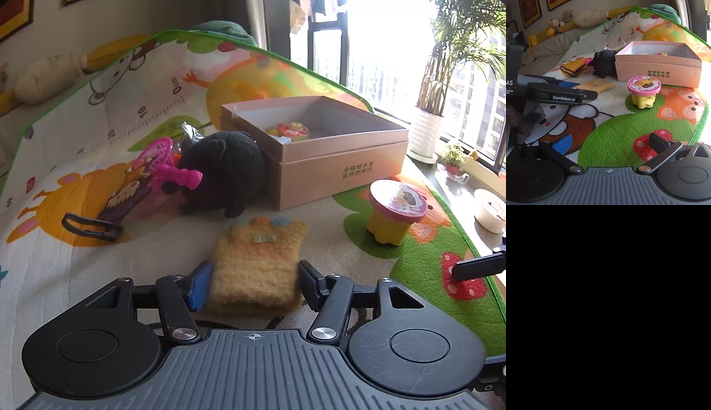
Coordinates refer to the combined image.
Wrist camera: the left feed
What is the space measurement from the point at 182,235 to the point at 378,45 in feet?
9.047

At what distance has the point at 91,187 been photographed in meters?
0.282

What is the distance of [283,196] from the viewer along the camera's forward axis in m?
0.218

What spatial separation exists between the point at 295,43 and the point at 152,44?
3.211 meters

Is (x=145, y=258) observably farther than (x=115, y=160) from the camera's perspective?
No

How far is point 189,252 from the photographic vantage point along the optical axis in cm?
18.8

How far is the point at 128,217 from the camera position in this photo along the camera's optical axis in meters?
0.225

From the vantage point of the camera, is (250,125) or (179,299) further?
(250,125)

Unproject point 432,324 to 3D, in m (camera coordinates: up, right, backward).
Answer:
(-0.038, 0.057, -0.053)

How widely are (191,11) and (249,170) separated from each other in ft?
4.277

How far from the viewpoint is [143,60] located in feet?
1.592

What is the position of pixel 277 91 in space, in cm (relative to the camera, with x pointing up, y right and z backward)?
(24.9, 5.0, -45.9)

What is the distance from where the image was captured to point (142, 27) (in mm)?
857

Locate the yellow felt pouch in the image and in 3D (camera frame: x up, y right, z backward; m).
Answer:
(257, 268), at (-0.036, 0.002, -0.138)

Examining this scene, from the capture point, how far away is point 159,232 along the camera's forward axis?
0.683 ft

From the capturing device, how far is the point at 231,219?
0.220m

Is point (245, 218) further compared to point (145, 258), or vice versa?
point (245, 218)

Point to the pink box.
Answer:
(345, 157)

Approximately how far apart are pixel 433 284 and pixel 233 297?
15.9 centimetres
